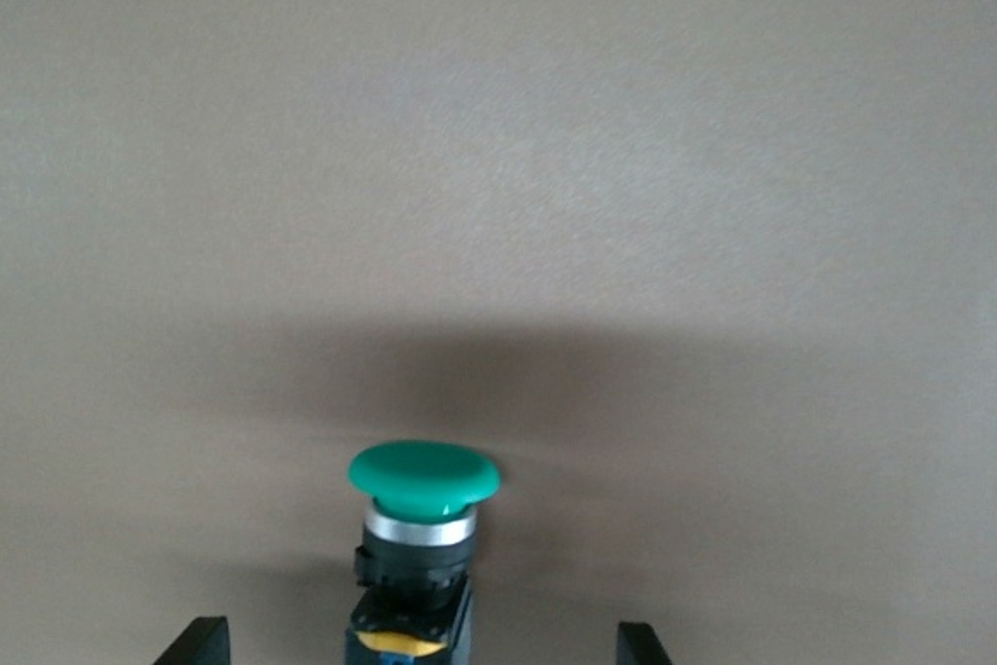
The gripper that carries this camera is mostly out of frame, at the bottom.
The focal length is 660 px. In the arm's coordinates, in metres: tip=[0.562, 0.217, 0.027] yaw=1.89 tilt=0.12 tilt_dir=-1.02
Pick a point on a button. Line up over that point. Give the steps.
Button: at (420, 584)
Going straight down, the gripper lands at: (429, 638)
Gap right in the image ≈ -0.003 m
Gap up in the image ≈ 0.014 m
Image right, in the arm's axes = (cos(yaw), sin(yaw)) = (cos(1.89), sin(1.89)) = (-0.314, 0.949)
Image up, in the arm's axes = (-sin(yaw), cos(yaw)) = (-0.949, -0.314)
Move = gap right × image right + gap up × image up = -0.003 × (-0.314, 0.949) + 0.014 × (-0.949, -0.314) = (-0.012, -0.007) m
New position = tip + move = (0.562, 0.217) + (-0.012, -0.007) = (0.550, 0.210) m
Distance to move = √((-0.012)² + (-0.007)²) = 0.014 m
Lined up to begin with (within 0.02 m)? 0.014 < 0.02, so yes
